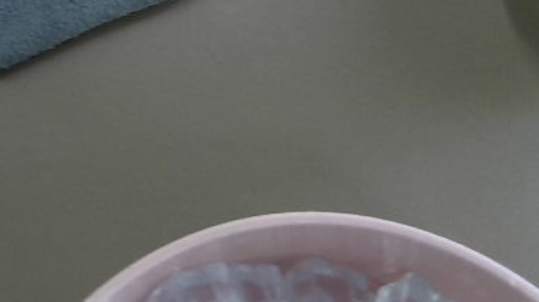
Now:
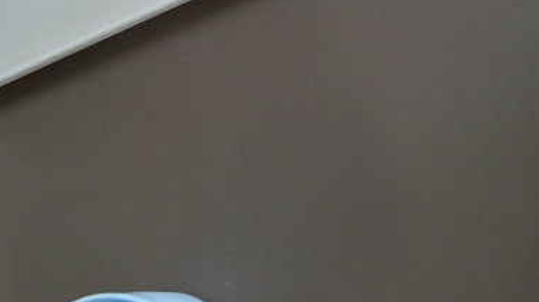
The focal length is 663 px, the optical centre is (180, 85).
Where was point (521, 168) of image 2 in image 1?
out of view
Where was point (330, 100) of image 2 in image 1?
out of view
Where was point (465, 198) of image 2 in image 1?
out of view
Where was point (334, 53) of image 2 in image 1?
out of view
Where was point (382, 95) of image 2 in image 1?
out of view
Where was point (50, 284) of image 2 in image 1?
out of view
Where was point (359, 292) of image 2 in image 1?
out of view
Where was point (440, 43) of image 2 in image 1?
out of view
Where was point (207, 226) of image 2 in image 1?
out of view
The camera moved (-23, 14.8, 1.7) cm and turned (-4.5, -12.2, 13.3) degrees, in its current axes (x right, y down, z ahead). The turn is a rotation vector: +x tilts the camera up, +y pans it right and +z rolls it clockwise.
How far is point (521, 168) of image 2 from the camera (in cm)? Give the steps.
Same point in image 1: out of view, so can't triangulate
Estimated depth ≈ 28.5 cm
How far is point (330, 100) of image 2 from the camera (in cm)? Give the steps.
Same point in image 1: out of view, so can't triangulate
Estimated depth ≈ 31.2 cm
